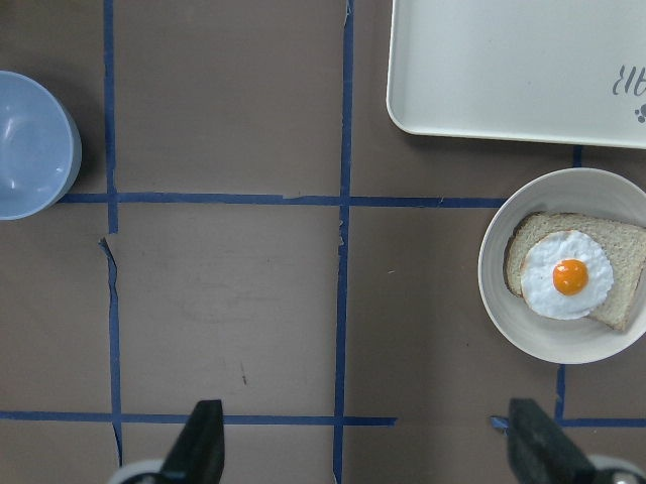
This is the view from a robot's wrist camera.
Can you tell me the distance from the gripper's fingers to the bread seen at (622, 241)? Distance is 43 cm.
